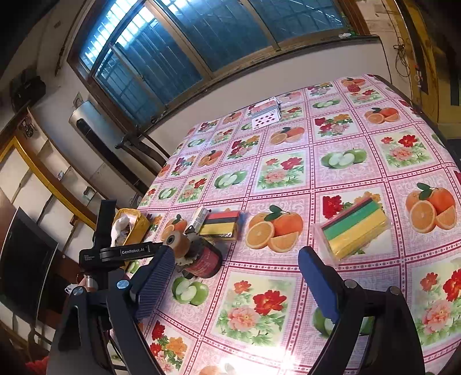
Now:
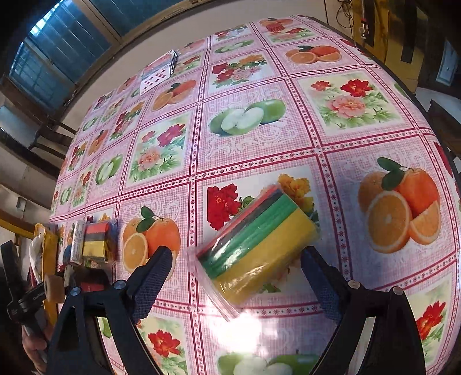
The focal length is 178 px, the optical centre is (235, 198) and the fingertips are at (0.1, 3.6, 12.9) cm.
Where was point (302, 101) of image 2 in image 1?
[376, 150]
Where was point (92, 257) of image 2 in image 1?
[212, 235]
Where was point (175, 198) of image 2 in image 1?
[300, 201]
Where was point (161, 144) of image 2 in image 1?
[285, 168]
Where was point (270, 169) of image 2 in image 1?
[359, 188]
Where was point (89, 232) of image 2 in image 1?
[211, 218]
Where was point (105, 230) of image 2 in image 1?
[237, 216]
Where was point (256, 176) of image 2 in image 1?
[351, 192]
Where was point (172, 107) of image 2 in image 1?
[289, 145]
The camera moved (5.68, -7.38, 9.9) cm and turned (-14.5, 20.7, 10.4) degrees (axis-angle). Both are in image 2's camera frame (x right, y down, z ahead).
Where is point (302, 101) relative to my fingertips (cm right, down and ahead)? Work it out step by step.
In image 1: (376, 150)
Lens distortion: too large to triangulate
Estimated depth ≈ 16.3 cm
Right of the camera ≈ 7.4 cm
Down from the camera ≈ -10.6 cm
Offset = (right, down, depth) − fingertips = (7.4, -10.6, 16.3) − (0.1, 3.6, 12.9) = (7.3, -14.2, 3.4) cm
Between the fingers? no
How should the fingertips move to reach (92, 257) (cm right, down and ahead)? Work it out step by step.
In image 1: (212, 235)
Lens distortion: too large to triangulate
Estimated depth ≈ 17.0 cm
Right of the camera ≈ -19.1 cm
Down from the camera ≈ 7.8 cm
Offset = (right, down, depth) − fingertips = (-19.1, 7.8, 17.0) − (0.1, 3.6, 12.9) = (-19.2, 4.2, 4.1) cm
Between the fingers? no
